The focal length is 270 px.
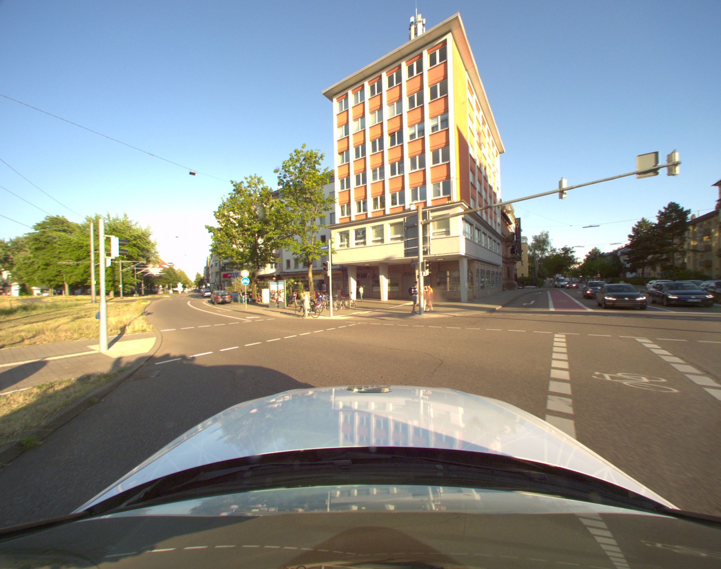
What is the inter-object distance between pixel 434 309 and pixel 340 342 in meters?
11.2

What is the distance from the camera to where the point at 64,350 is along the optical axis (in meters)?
7.38

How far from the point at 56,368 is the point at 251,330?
5.43 meters

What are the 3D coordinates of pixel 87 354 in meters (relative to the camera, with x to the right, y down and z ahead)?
(-6.97, 1.79, 6.77)

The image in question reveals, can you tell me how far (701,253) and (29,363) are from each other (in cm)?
8401

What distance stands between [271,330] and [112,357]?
15.4ft

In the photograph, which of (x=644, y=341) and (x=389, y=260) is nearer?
(x=644, y=341)

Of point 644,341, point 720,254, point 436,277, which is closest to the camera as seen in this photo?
point 644,341

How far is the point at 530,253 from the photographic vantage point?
7343cm

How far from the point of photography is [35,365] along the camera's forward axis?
5879 millimetres

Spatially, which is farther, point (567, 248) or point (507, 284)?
point (567, 248)

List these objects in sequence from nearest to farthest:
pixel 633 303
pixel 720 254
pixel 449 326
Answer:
1. pixel 449 326
2. pixel 633 303
3. pixel 720 254

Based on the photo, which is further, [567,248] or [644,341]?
[567,248]

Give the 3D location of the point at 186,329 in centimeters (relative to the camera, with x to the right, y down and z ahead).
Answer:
(-742, 193, 1115)

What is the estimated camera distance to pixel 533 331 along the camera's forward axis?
8.68 metres

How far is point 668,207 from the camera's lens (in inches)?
2016

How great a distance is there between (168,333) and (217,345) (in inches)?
159

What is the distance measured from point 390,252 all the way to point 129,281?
54408 millimetres

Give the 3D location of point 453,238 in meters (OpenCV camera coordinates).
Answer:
(7.16, -3.56, 21.87)

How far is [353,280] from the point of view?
30885mm

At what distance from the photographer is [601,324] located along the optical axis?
9773mm

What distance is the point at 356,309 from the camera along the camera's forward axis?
1999cm

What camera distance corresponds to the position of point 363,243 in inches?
1267
